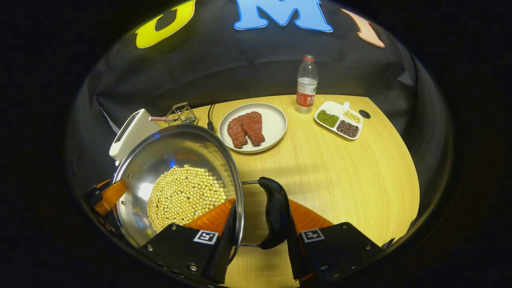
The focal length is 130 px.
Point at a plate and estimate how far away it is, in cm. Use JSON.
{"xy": [274, 121], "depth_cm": 39.5}
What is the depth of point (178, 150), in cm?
20.2
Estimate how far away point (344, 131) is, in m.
0.323
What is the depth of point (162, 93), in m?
0.414
